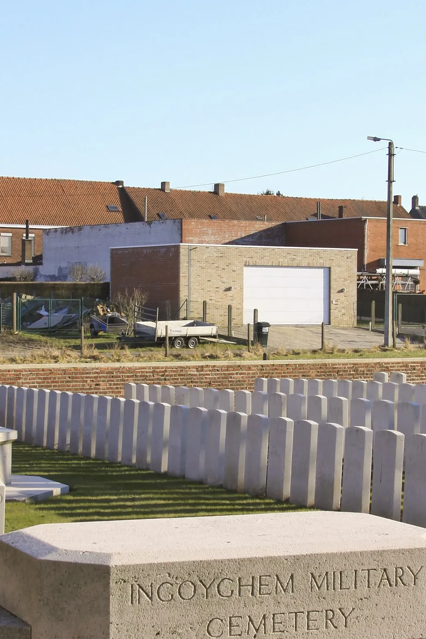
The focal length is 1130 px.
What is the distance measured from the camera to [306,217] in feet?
205

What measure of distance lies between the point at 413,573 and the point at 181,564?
74cm

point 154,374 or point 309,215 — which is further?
point 309,215

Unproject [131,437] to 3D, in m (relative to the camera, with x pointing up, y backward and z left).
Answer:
(-1.38, -13.15, 0.95)

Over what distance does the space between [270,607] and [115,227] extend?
1764 inches

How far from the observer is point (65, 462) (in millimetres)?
13298

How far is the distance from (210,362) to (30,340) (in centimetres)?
1431

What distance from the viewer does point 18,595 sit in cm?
344

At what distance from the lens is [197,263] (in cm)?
4223

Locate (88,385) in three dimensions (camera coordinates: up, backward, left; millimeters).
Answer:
(-1033, -17709, 1959)

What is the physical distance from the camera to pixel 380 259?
172 ft

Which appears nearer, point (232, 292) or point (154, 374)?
point (154, 374)

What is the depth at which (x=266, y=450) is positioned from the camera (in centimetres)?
1080

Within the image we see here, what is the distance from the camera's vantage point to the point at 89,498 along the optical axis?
10277 millimetres

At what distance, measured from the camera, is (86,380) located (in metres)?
17.7

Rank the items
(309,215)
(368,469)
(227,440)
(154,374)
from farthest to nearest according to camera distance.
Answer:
(309,215)
(154,374)
(227,440)
(368,469)

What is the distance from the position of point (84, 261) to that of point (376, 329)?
13358 mm

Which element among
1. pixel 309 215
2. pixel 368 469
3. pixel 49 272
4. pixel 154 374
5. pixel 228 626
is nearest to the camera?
pixel 228 626

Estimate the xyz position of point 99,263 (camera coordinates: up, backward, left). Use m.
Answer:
(2.37, -48.08, 4.82)

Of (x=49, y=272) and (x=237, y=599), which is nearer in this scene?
(x=237, y=599)

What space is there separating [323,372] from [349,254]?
25.6 metres

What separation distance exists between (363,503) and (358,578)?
6087 mm

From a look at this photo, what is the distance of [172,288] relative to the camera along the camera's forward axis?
4213 centimetres
